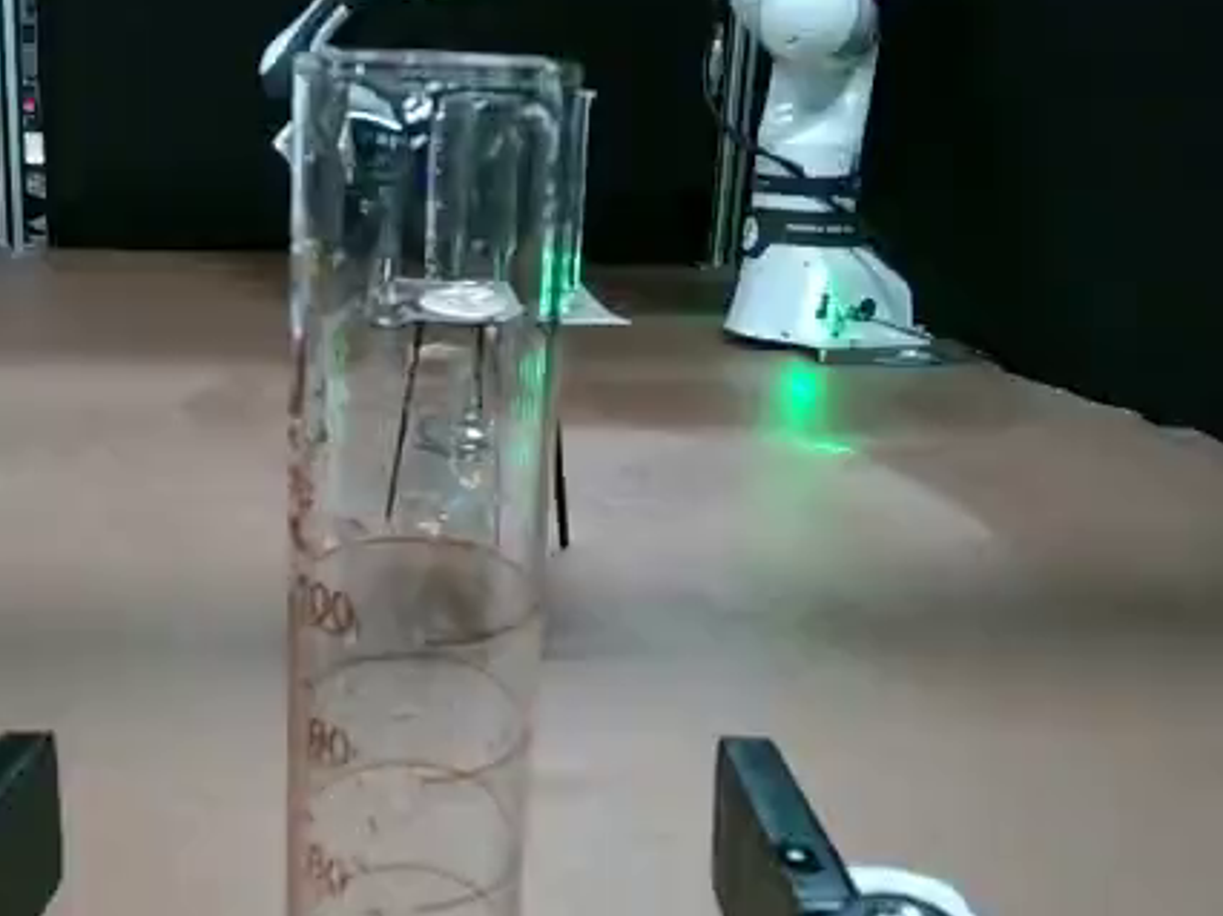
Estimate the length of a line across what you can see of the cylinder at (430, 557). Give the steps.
Actual span ≈ 2.8 cm
Opposite edges: (290, 556), (543, 559)
Span in the image = √((543 - 290)² + (559 - 556)²) = 253 px
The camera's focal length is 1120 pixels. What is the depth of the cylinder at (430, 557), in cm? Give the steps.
Distance from the camera = focal length · actual span / span in the image = 1120 · 2.8 / 253 = 12.4 cm
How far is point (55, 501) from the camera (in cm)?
66.1
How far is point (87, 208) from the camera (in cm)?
174.9
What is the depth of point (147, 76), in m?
1.707
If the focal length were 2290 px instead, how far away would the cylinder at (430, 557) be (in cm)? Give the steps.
Distance from the camera = focal length · actual span / span in the image = 2290 · 2.8 / 253 = 25.3 cm
